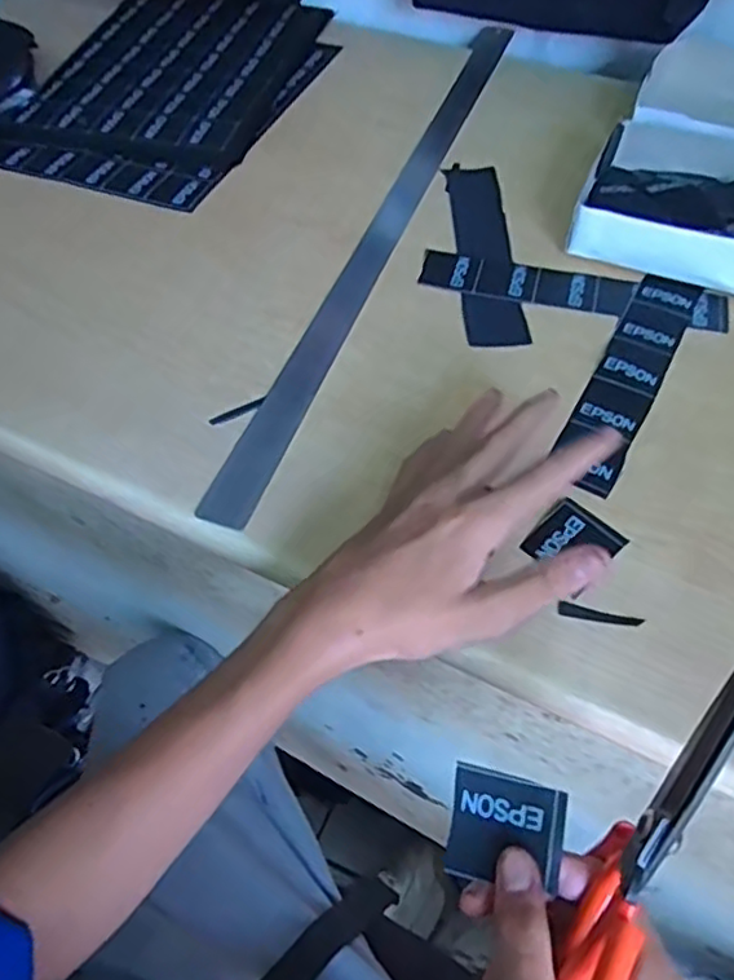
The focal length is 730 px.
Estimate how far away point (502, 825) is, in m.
0.28
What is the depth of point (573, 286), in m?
0.50
